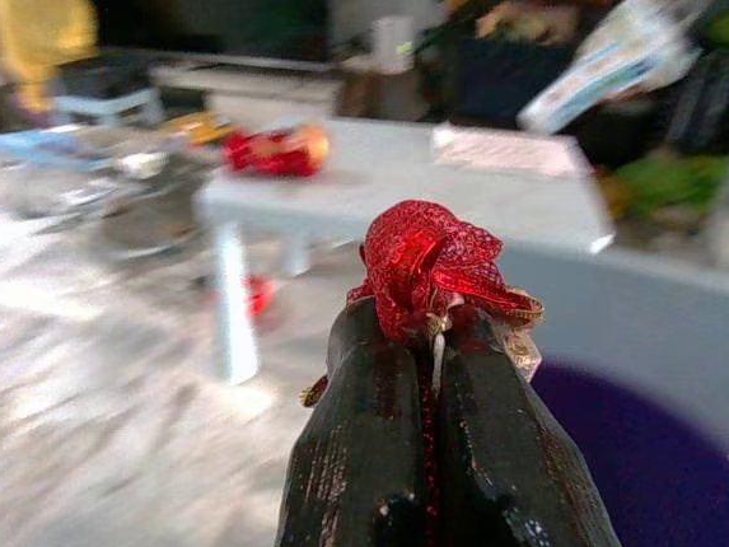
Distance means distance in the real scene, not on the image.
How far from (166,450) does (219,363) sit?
208 mm

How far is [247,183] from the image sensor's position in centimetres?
95.2

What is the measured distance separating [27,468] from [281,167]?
73.7 cm

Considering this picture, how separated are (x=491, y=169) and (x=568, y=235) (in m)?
0.258

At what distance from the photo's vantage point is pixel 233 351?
1090 millimetres

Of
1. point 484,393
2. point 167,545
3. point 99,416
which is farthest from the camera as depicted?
point 99,416

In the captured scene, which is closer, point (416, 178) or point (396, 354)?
point (396, 354)

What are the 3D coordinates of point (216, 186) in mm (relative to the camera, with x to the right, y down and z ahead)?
(-267, -158, 946)

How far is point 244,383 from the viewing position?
1152mm

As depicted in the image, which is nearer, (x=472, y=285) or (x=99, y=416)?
(x=472, y=285)

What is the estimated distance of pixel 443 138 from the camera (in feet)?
3.822

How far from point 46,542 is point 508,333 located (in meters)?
1.052

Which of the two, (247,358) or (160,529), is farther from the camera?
(247,358)

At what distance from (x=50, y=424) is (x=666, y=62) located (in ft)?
5.339

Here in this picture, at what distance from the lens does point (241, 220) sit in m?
0.914

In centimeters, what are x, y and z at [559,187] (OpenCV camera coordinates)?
(37.6, -16.6, 98.8)

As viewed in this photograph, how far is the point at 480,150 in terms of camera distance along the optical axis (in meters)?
1.122

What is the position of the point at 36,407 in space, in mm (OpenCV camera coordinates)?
(-685, 281, 1085)

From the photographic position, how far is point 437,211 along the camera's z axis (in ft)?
0.310

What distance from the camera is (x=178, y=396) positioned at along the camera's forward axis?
111.9 centimetres

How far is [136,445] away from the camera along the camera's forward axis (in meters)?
1.016

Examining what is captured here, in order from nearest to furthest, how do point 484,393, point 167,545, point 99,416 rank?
point 484,393 → point 167,545 → point 99,416

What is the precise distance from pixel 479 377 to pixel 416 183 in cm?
93.3
